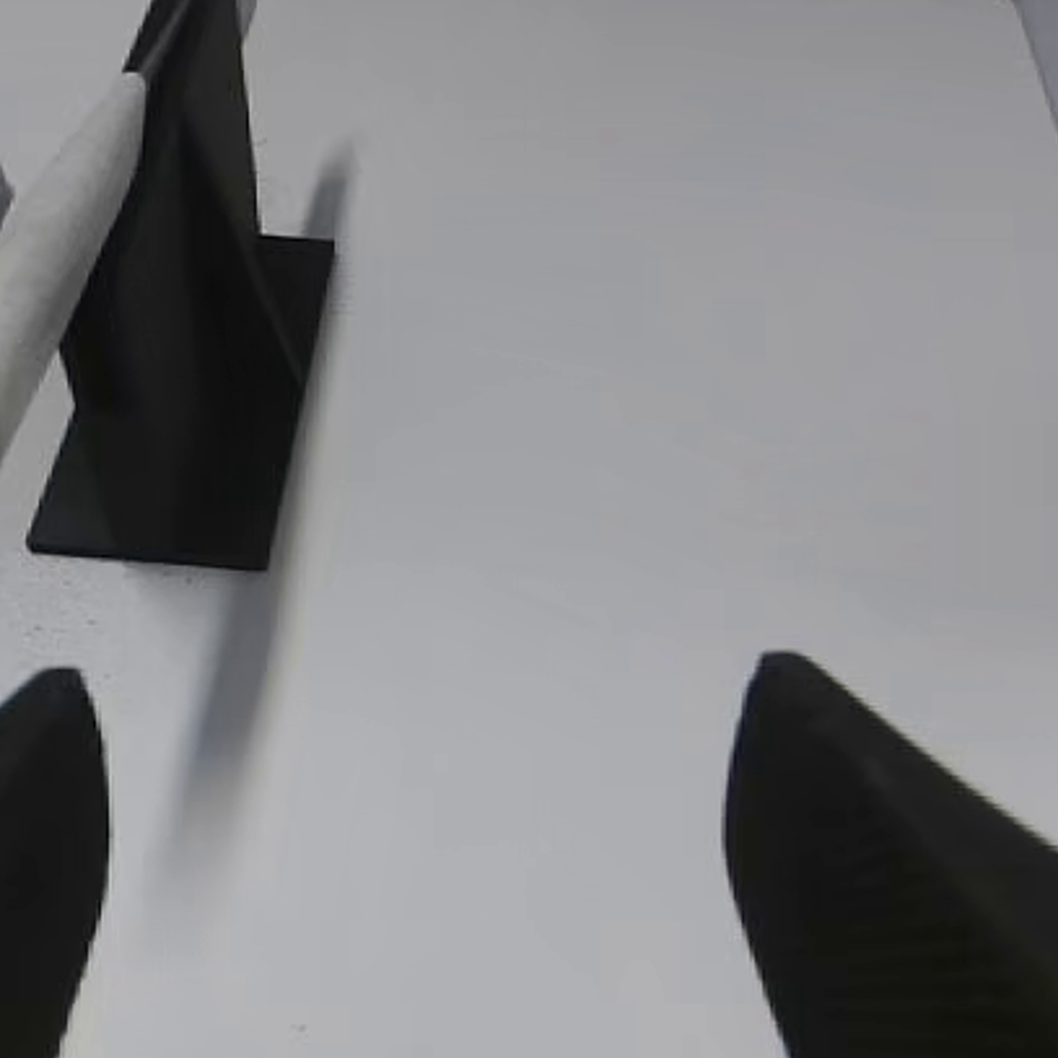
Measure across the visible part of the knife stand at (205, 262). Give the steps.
Actual size ≈ 17.6 cm
Edges: (142, 562), (245, 75)
Size in pixels = sqrt((245 - 142)^2 + (562 - 75)^2) = 498 px
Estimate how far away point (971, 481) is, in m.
0.455
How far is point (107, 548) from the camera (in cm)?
41.9
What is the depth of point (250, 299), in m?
0.431
